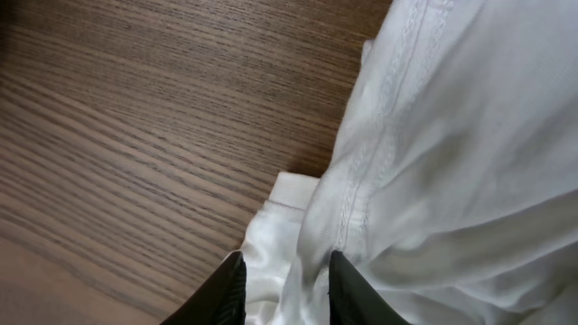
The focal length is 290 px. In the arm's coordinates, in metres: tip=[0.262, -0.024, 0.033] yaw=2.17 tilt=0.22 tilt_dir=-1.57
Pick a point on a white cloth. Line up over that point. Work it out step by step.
White cloth: at (442, 204)
Where the gripper would land: (301, 217)
Gap right in the picture ≈ 0.056 m
Gap up in the picture ≈ 0.010 m
Picture right, in the arm's axes = (cos(yaw), sin(yaw)) = (cos(2.17), sin(2.17)) = (-0.564, 0.826)
Picture up, in the arm's axes = (-sin(yaw), cos(yaw)) = (-0.826, -0.564)
Move = gap right × picture right + gap up × picture up = 0.056 × (-0.564, 0.826) + 0.010 × (-0.826, -0.564) = (-0.040, 0.041) m
Goal = tip + move = (0.262, -0.024) + (-0.040, 0.041) = (0.222, 0.017) m
Length of the move = √((-0.040)² + 0.041²) = 0.057 m
Lined up to begin with (within 0.02 m)? 0.057 ≥ 0.02, so no
